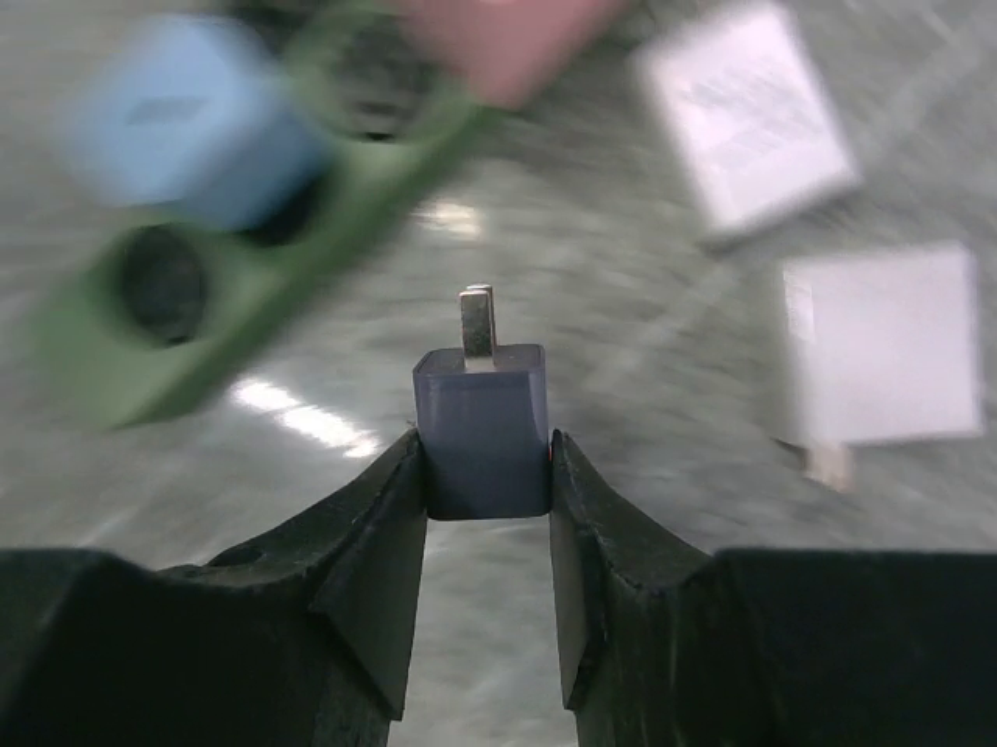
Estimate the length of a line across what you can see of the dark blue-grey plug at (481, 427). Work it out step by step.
True size ≈ 5.0 cm
Opposite edges: (475, 287), (486, 517)
Size in pixels = √((486 - 475)² + (517 - 287)²) = 230 px
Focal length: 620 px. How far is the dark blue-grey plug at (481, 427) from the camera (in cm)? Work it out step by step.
Distance from the camera = focal length · true size / size in pixels = 620 · 5.0 / 230 = 13.5 cm
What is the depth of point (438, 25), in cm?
14.3
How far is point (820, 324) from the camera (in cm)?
17.6
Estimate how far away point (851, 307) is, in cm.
17.6
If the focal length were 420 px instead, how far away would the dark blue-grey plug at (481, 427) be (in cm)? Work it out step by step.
Distance from the camera = focal length · true size / size in pixels = 420 · 5.0 / 230 = 9.1 cm
